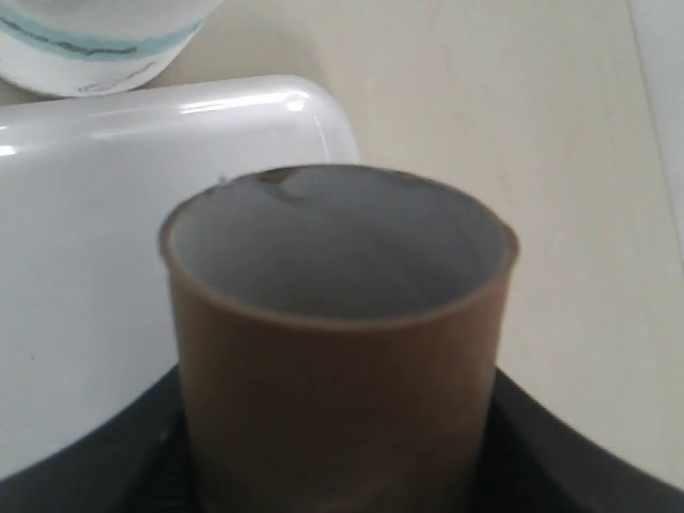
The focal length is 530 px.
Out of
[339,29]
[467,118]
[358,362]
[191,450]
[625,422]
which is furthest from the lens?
[625,422]

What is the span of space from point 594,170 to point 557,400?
0.149 m

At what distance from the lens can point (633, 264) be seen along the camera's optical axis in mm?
365

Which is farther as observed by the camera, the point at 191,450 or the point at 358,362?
the point at 191,450

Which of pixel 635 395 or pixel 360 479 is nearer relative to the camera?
pixel 360 479

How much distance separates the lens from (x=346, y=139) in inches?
9.60

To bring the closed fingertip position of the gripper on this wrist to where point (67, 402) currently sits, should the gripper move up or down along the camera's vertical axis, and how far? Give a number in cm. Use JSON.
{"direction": "down", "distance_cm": 2.6}

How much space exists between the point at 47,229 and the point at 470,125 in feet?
0.701

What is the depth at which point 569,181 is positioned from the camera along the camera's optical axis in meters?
0.335

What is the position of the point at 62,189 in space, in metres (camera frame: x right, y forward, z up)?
(-0.097, 0.186, 0.016)

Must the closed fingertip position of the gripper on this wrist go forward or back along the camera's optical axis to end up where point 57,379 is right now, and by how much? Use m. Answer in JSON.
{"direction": "forward", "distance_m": 0.063}

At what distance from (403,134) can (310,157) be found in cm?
5.7

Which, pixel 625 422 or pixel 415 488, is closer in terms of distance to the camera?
pixel 415 488

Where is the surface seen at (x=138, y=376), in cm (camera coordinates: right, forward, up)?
(-7.5, 19.6, -5.2)

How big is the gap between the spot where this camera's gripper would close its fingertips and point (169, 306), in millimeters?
105

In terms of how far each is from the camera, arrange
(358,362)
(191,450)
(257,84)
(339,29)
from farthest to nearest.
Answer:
1. (339,29)
2. (257,84)
3. (191,450)
4. (358,362)

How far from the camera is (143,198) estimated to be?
7.88 inches

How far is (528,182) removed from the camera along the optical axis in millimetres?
315

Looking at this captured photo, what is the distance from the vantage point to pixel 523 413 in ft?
0.281

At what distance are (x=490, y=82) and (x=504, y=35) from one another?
0.033 meters

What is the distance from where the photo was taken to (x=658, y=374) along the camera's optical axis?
0.371 m

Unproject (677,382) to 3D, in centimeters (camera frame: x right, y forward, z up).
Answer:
(24.2, 38.2, -10.6)

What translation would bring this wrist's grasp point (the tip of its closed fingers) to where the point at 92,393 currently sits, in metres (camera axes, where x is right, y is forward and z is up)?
(-0.087, 0.068, -0.024)

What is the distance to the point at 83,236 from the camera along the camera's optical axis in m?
0.189

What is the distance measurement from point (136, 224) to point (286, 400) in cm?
15.0

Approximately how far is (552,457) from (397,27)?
240 mm

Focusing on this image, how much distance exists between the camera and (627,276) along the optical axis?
0.360m
